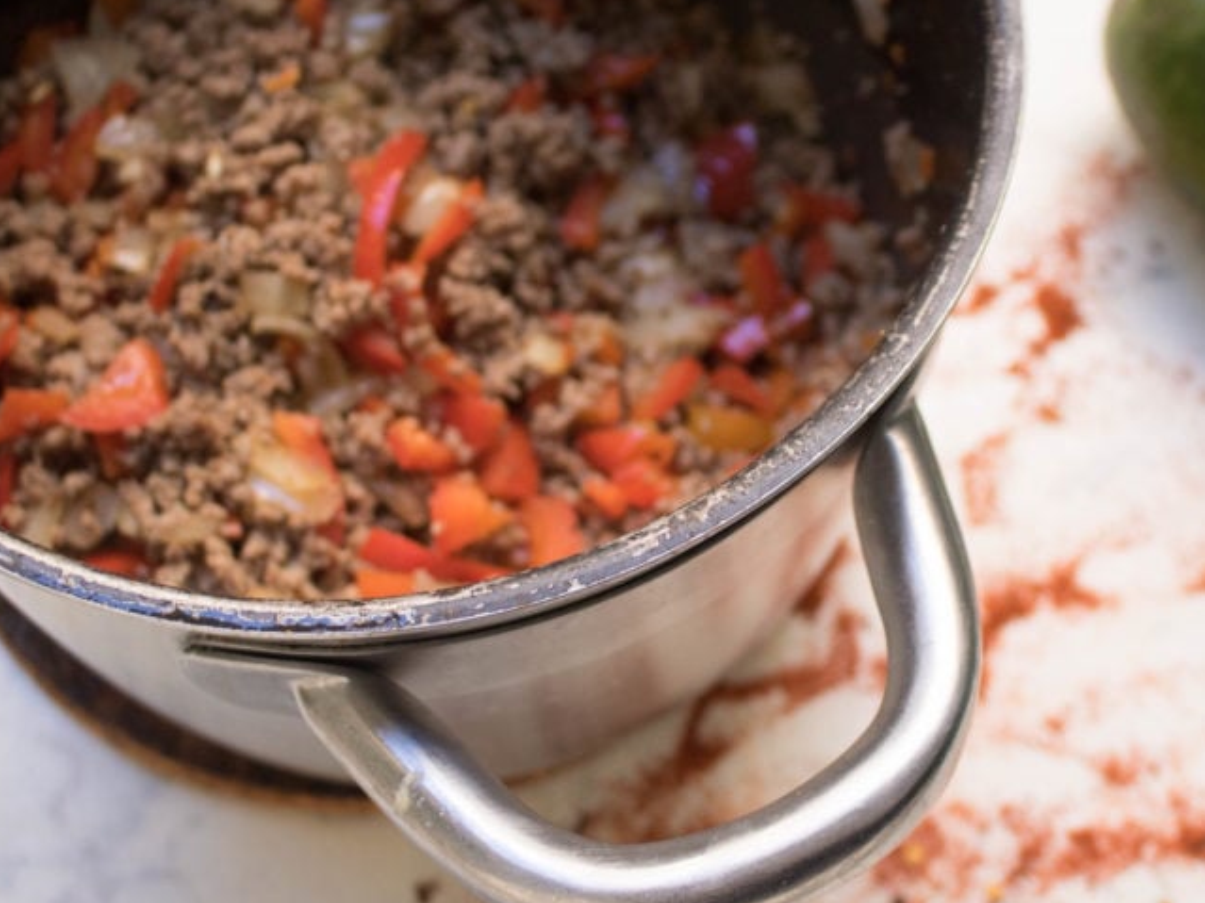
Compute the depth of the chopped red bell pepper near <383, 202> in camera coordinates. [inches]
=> 19.7
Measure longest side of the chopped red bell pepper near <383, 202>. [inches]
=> 1.2
